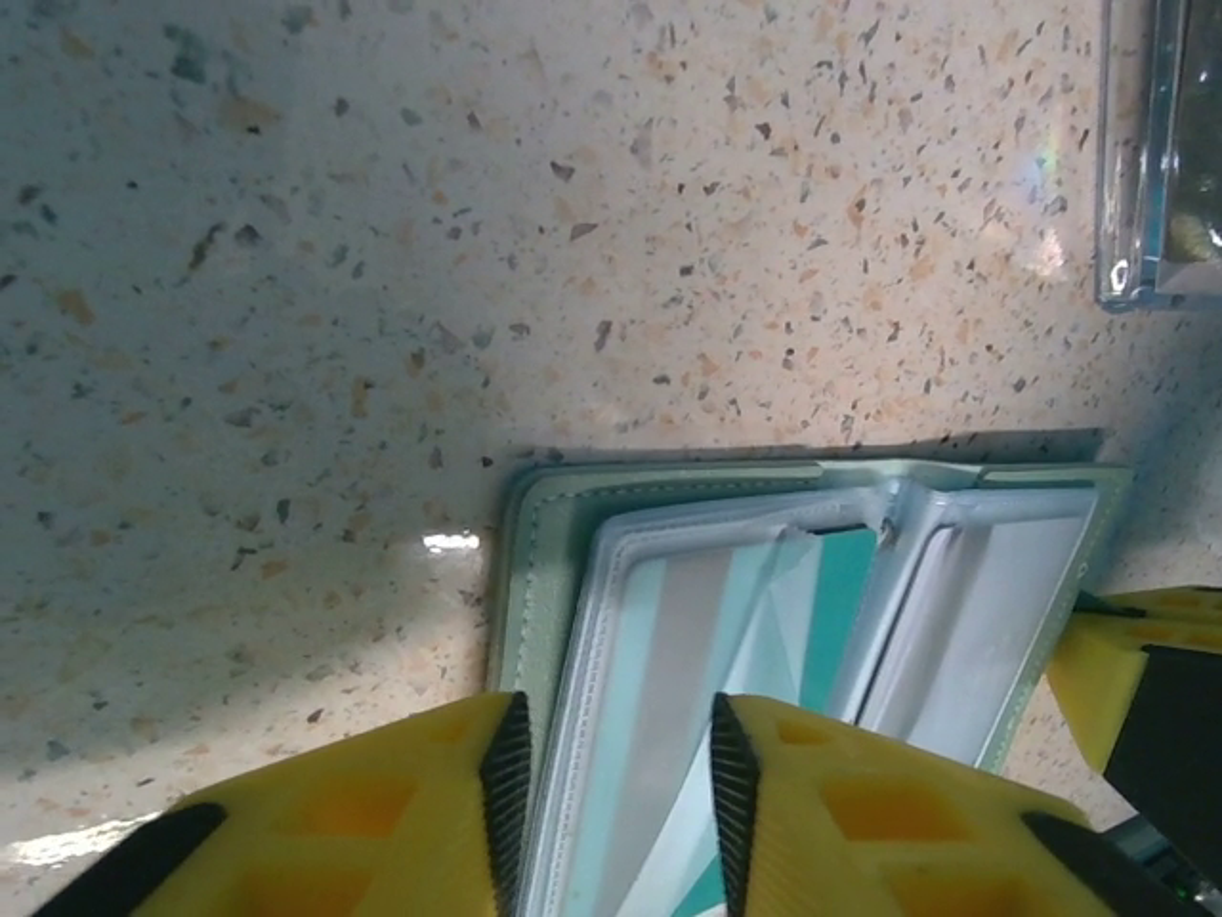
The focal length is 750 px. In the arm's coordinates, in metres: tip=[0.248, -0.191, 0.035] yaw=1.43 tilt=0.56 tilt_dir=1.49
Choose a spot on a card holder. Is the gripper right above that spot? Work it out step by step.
Card holder: at (550, 554)
Going straight down, the gripper lands at: (537, 628)
Offset right in the picture ≈ 0.002 m
Offset up in the picture ≈ 0.011 m
Picture right, in the arm's axes = (cos(yaw), sin(yaw)) = (cos(1.43), sin(1.43)) = (0.140, 0.990)
Picture up, in the arm's axes = (-sin(yaw), cos(yaw)) = (-0.990, 0.140)
Move = offset right × picture right + offset up × picture up = 0.002 × (0.140, 0.990) + 0.011 × (-0.990, 0.140) = (-0.011, 0.004) m
Goal = tip + move = (0.248, -0.191) + (-0.011, 0.004) = (0.237, -0.187) m
Distance to move = √((-0.011)² + 0.004²) = 0.012 m
Lined up (within 0.02 m)? 0.012 < 0.02, so yes
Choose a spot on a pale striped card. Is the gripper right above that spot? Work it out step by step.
Pale striped card: at (697, 650)
Going straight down, the gripper lands at: (537, 628)
Offset right in the picture ≈ 0.026 m
Offset up in the picture ≈ -0.010 m
Picture right, in the arm's axes = (cos(yaw), sin(yaw)) = (cos(1.43), sin(1.43)) = (0.140, 0.990)
Picture up, in the arm's axes = (-sin(yaw), cos(yaw)) = (-0.990, 0.140)
Move = offset right × picture right + offset up × picture up = 0.026 × (0.140, 0.990) + (-0.010) × (-0.990, 0.140) = (0.014, 0.024) m
Goal = tip + move = (0.248, -0.191) + (0.014, 0.024) = (0.262, -0.167) m
Distance to move = √(0.014² + 0.024²) = 0.028 m
Lined up (within 0.02 m)? 0.028 ≥ 0.02, so no
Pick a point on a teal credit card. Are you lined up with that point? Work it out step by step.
Teal credit card: at (841, 612)
Going straight down, the gripper lands at: (537, 628)
Offset right in the picture ≈ 0.059 m
Offset up in the picture ≈ -0.015 m (measured in the arm's xy plane; from this camera angle, the point appears above the landing spot)
Picture right, in the arm's axes = (cos(yaw), sin(yaw)) = (cos(1.43), sin(1.43)) = (0.140, 0.990)
Picture up, in the arm's axes = (-sin(yaw), cos(yaw)) = (-0.990, 0.140)
Move = offset right × picture right + offset up × picture up = 0.059 × (0.140, 0.990) + (-0.015) × (-0.990, 0.140) = (0.023, 0.056) m
Goal = tip + move = (0.248, -0.191) + (0.023, 0.056) = (0.271, -0.135) m
Distance to move = √(0.023² + 0.056²) = 0.061 m
Lined up (within 0.02 m)? 0.061 ≥ 0.02, so no
